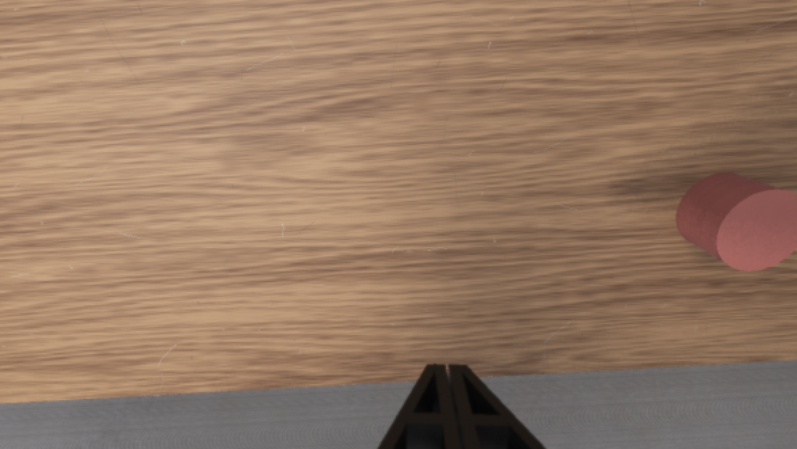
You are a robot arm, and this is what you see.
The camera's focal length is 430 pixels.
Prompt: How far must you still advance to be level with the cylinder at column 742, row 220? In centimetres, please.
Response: Approx. 8.8 cm

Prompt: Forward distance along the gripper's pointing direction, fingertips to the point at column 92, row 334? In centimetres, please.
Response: Approx. 10.6 cm

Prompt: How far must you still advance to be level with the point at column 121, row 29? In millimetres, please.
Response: Approx. 103 mm

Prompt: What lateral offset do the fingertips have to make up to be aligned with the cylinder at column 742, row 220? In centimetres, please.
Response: Right 12.2 cm

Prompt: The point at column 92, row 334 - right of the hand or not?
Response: No

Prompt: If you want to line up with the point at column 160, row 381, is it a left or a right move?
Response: Left

